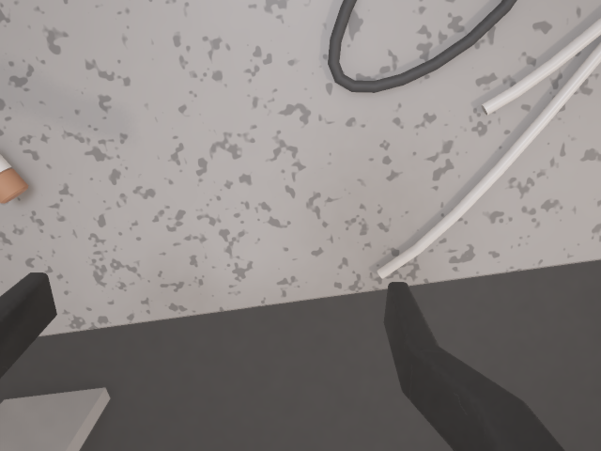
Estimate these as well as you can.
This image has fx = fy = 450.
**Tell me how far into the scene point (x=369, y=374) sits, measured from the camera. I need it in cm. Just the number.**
121.8

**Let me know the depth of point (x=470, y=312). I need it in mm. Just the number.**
1129

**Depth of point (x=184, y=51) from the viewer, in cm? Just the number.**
21.6

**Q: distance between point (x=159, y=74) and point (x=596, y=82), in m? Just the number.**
0.212

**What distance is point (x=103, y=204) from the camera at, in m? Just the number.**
0.249

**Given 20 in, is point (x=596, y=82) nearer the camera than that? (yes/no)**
Yes

